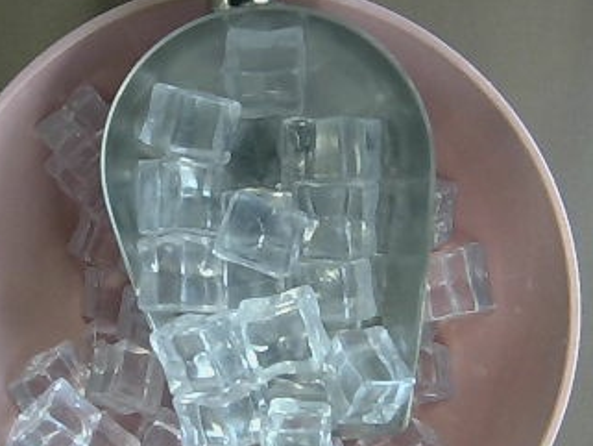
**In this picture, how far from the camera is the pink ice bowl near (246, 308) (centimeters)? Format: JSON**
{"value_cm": 27.2}

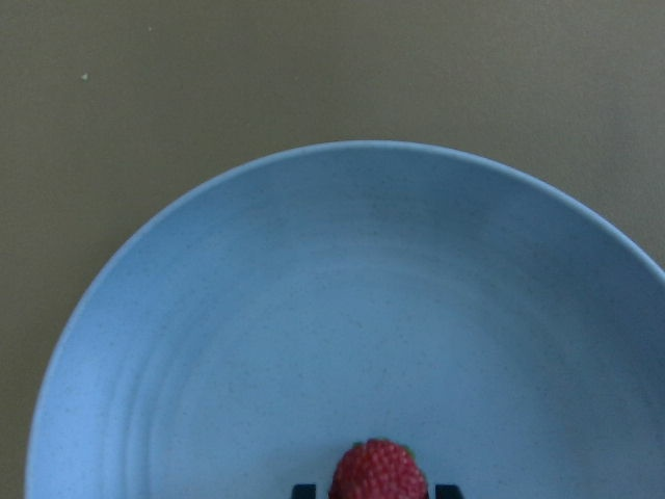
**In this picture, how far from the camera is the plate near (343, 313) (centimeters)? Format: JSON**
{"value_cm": 17.3}

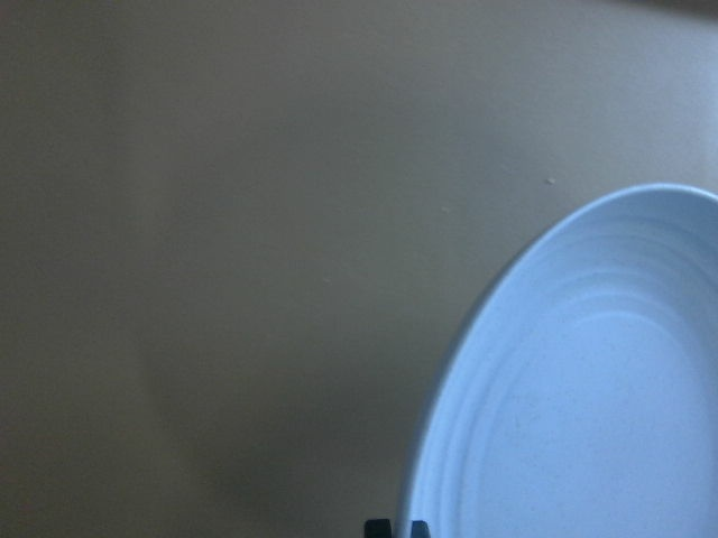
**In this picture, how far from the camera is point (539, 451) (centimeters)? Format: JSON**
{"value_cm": 17.8}

